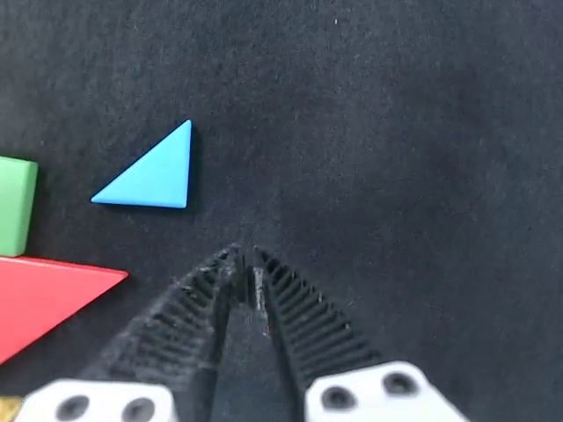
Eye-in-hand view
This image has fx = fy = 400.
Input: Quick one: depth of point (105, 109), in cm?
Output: 15.6 cm
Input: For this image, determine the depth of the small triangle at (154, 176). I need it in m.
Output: 0.150 m
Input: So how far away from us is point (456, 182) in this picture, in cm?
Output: 18.2 cm
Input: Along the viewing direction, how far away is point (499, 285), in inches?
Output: 7.3 in
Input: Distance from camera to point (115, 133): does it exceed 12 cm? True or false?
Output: True
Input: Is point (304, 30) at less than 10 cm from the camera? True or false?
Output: False
